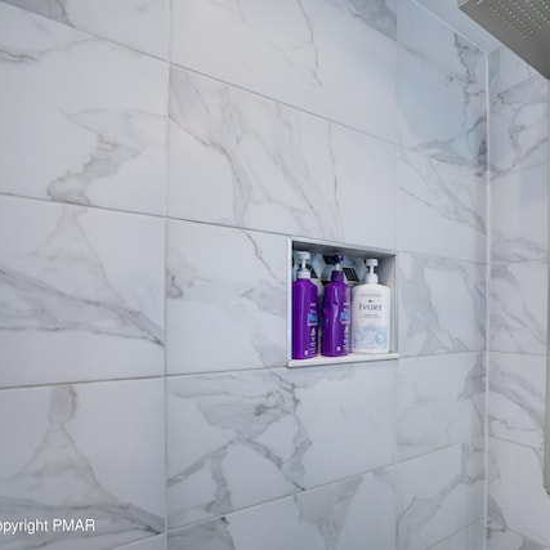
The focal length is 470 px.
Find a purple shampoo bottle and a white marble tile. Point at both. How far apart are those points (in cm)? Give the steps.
Purple shampoo bottle: at (304, 312), depth ≈ 105.2 cm
White marble tile: at (273, 433), depth ≈ 98.1 cm
Offset across the image ≈ 25.6 cm
Depth offset = 105.2 − 98.1 = 7.1 cm
Distance = √(offset across the image² + depth offset²) = √(25.6² + 7.1²) = 26.6 cm
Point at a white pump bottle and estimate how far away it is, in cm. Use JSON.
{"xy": [371, 314], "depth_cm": 115.8}
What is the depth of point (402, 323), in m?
1.214
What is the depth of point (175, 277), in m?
0.876
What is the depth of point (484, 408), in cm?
142.7
